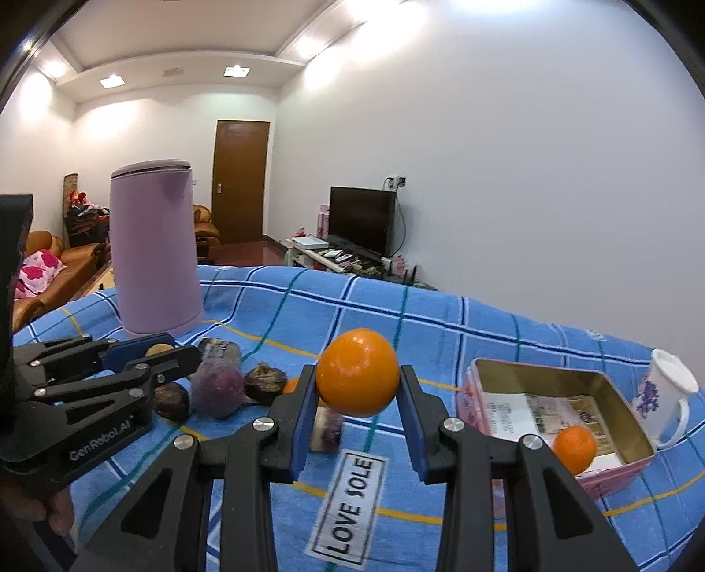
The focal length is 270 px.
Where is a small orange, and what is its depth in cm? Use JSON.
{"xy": [358, 368], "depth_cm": 10.1}
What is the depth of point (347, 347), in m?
0.108
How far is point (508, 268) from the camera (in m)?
1.194
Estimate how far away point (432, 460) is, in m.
0.065
